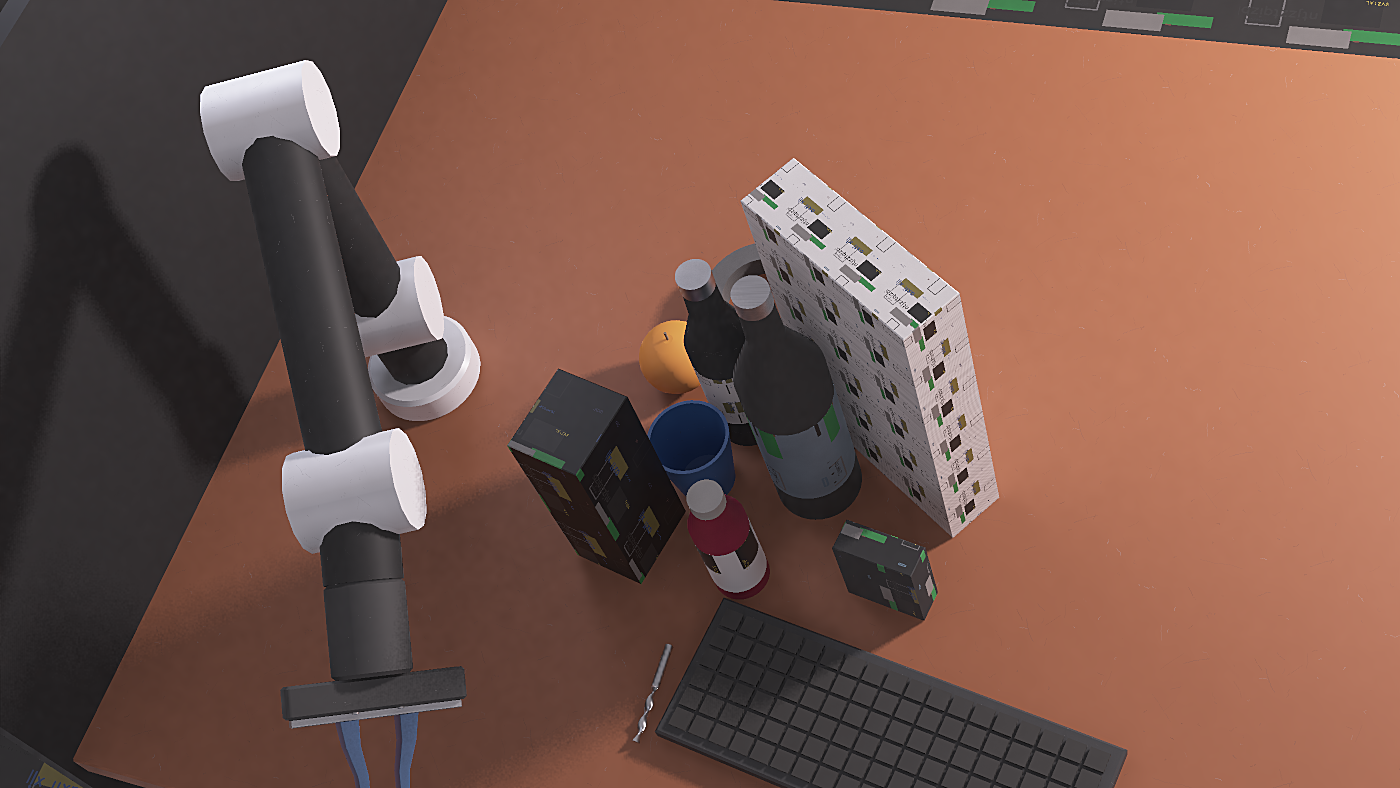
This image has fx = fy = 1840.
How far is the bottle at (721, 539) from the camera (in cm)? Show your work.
Actual size ≈ 4.7 cm
Opposite edges: (699, 551), (751, 525)
Apparent size = √((751 − 699)² + (551 − 525)²) = 58 px
Depth = focal length × actual size ÷ apparent size = 1840 × 4.7 ÷ 58 = 149.1 cm
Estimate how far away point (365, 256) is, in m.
1.583
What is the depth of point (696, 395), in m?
1.692
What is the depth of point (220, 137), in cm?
144.6
